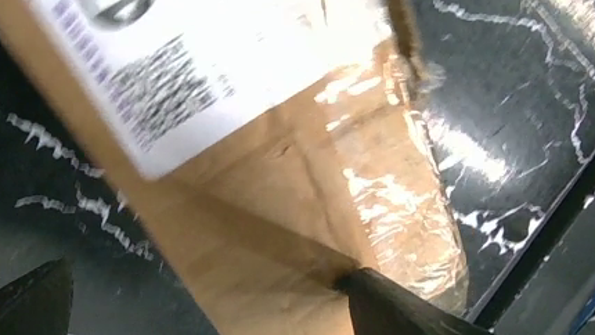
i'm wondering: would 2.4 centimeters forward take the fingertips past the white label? Yep
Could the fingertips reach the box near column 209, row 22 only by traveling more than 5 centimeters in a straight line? Yep
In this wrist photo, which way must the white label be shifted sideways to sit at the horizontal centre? right
